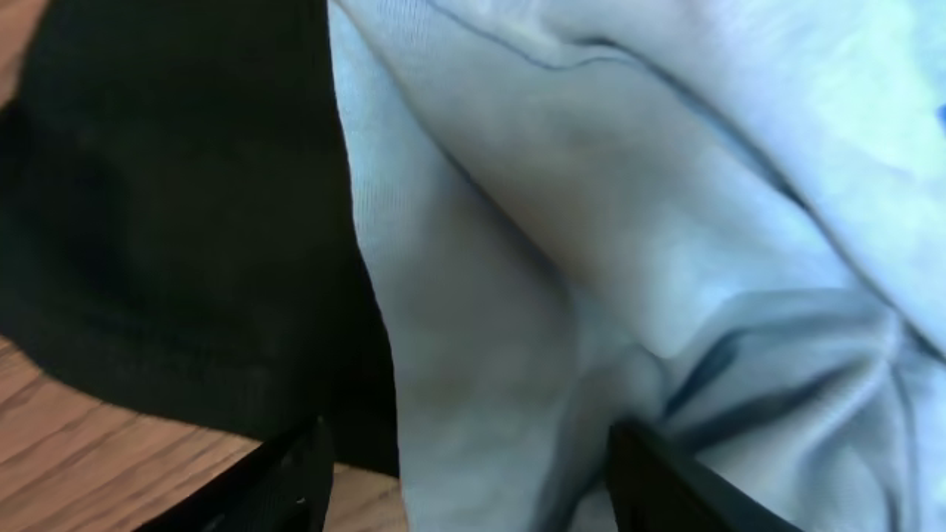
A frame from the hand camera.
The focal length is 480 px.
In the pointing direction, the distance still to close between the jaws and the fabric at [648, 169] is 24 millimetres.
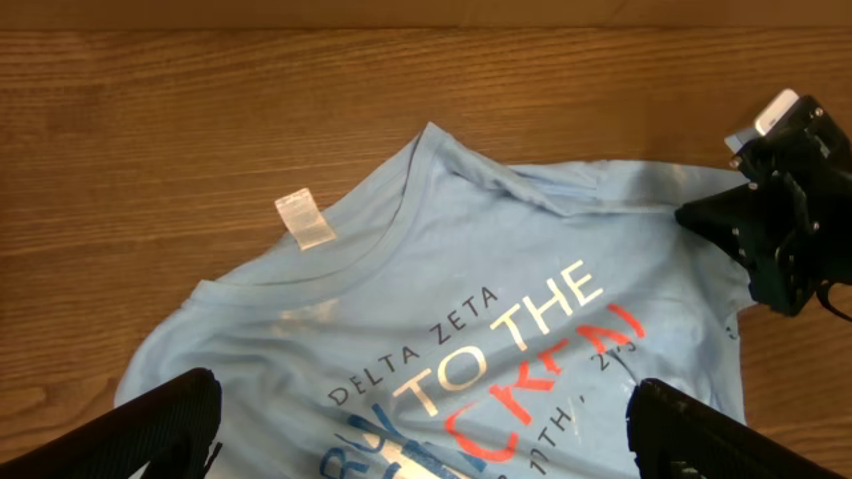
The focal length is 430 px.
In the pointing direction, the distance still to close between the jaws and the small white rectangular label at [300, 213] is 229 millimetres.
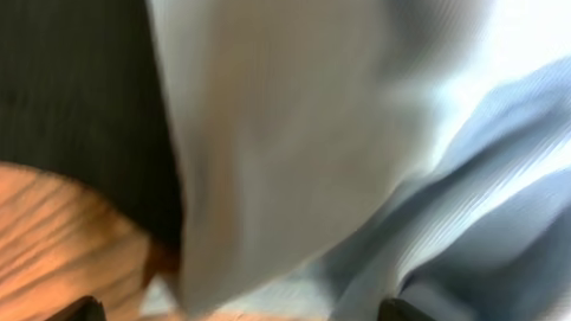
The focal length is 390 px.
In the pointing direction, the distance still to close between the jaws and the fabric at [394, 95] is 17 millimetres.
